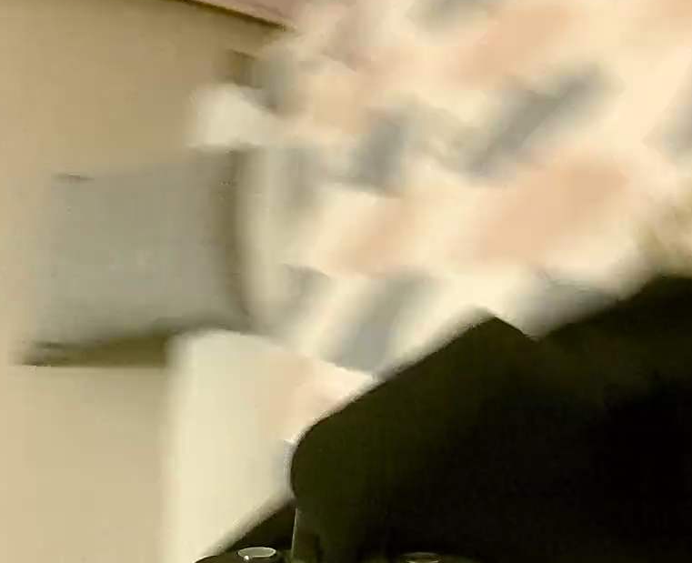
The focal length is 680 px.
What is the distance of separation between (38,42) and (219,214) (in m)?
0.74

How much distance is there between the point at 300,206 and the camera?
3.358 ft

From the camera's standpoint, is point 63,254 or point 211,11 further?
point 211,11

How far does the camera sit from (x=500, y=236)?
23.97 inches

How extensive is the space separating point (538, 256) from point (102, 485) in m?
0.84

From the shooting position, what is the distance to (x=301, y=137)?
3.552 ft

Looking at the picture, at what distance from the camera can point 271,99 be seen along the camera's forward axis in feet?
4.04

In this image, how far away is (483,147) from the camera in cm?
68.6

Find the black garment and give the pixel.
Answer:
(659,437)

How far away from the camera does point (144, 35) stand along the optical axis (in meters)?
1.66

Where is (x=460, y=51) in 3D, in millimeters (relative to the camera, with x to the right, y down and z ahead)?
(135, -276, 775)

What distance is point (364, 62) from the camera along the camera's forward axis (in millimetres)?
957

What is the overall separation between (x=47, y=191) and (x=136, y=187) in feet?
0.80

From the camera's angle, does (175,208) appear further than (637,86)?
Yes

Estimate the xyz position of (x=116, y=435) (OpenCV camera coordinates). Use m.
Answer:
(-0.399, 0.259, 1.116)

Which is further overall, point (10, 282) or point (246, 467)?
point (10, 282)

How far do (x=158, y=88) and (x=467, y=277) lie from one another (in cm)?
122.0

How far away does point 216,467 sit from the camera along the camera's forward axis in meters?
0.97
